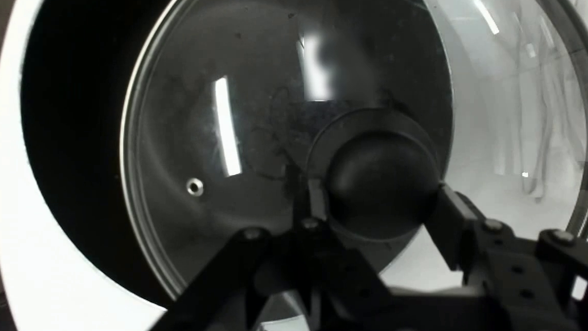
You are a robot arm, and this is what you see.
- Give a pixel on a pot, and its distance along the optical axis in cm.
- <69, 129>, 24.4 centimetres
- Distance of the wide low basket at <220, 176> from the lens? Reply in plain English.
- I can't spot any wide low basket.
